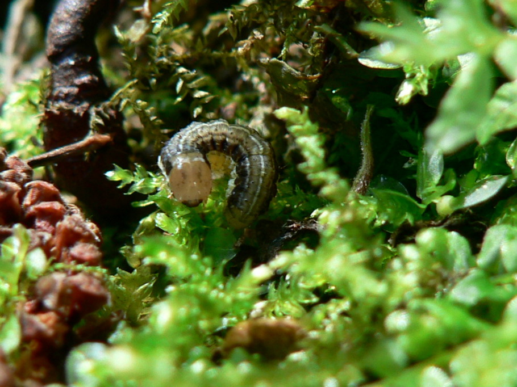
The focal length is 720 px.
[request] Do you know how wide the curled larva is, in inches?
[reply] 0.3 inches
[request] Estimate how far from the lens the brown stick at column 71, row 150 is. Give it in inches.
[reply] 2.4 inches
